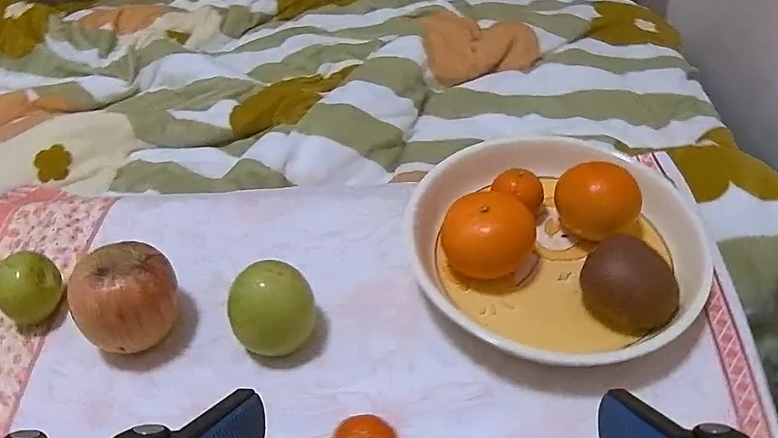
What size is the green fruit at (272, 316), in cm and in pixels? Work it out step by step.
Real span: about 5.5 cm
Endpoints: (272, 260), (272, 356)
Span in the image = 356 - 260 = 96 px
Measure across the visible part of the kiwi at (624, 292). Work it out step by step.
Real span: about 5.3 cm
Endpoints: (598, 318), (661, 256)
Span in the image = sqrt((661 - 598)^2 + (318 - 256)^2) = 88 px
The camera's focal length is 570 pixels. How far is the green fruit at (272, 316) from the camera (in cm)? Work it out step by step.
Depth = focal length * real span / span in the image = 570 * 5.5 / 96 = 32.7 cm
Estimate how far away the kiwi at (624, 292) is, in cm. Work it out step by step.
Depth = focal length * real span / span in the image = 570 * 5.3 / 88 = 34.3 cm
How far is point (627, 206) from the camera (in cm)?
35.7
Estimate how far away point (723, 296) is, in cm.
34.9
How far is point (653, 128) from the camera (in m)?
0.793
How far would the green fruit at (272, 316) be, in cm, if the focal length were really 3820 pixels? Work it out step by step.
Depth = focal length * real span / span in the image = 3820 * 5.5 / 96 = 218.9 cm
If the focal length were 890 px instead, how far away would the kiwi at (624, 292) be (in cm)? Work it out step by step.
Depth = focal length * real span / span in the image = 890 * 5.3 / 88 = 53.6 cm
